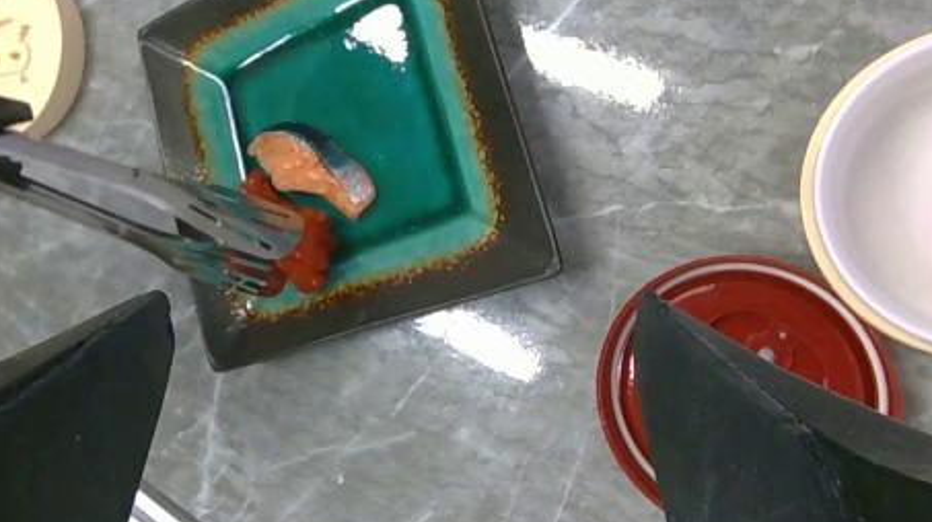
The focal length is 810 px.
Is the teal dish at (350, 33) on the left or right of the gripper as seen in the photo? From what I can see, left.
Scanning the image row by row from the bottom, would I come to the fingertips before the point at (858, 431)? No.
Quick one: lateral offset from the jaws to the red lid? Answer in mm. 147 millimeters to the right.
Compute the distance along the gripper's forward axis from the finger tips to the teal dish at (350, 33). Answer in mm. About 261 millimeters along the axis.
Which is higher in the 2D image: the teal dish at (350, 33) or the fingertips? In the 2D image, the teal dish at (350, 33) appears higher than the fingertips.
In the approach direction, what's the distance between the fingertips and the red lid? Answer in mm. About 105 millimeters along the axis.
